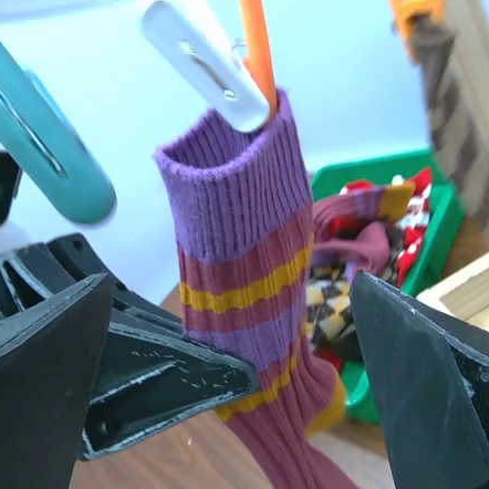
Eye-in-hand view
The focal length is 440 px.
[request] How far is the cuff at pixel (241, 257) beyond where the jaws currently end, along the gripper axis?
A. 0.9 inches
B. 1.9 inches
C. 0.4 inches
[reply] A
